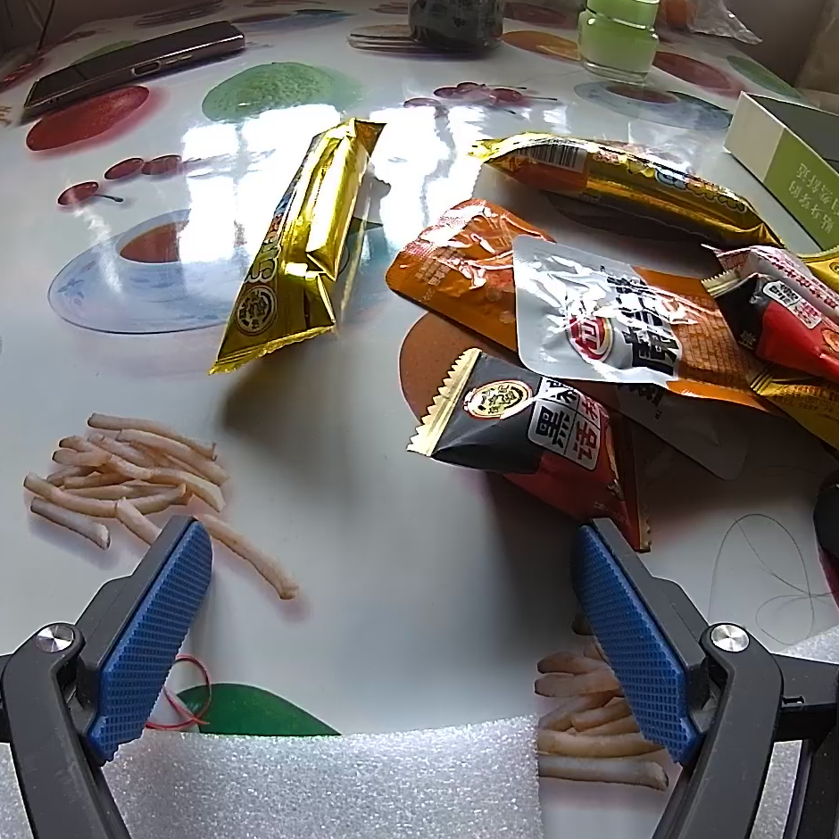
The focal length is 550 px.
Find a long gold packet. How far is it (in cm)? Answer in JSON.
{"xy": [283, 303], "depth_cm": 13.8}
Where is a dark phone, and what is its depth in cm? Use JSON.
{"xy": [219, 37], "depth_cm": 31.6}
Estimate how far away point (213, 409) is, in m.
0.141
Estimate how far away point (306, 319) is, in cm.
13.5
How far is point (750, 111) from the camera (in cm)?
21.3
